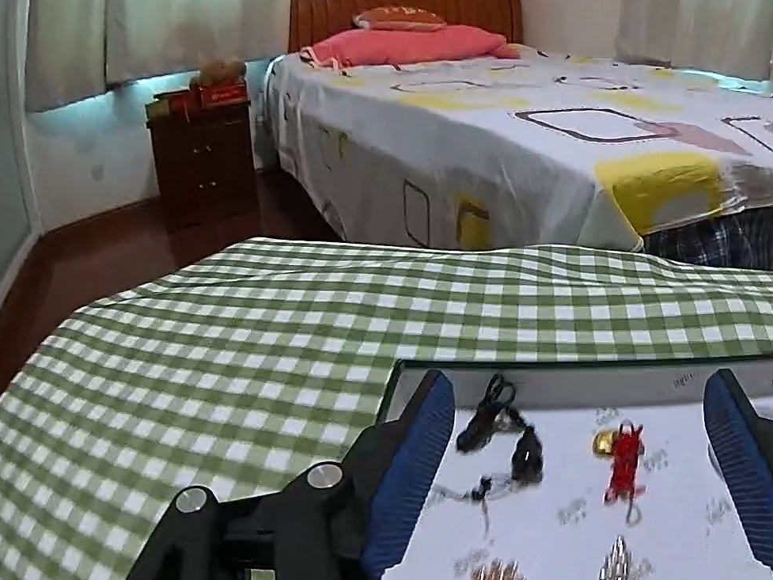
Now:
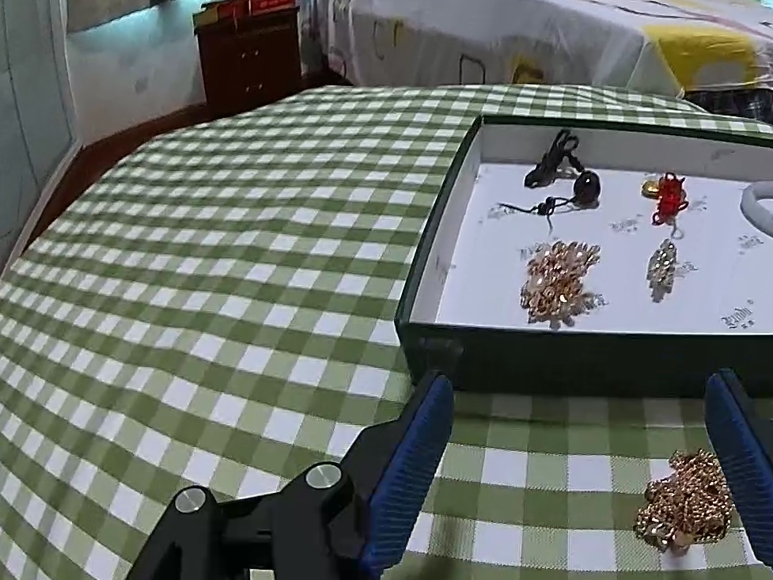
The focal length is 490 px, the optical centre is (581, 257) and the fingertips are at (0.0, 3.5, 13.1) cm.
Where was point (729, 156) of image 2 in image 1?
[695, 379]
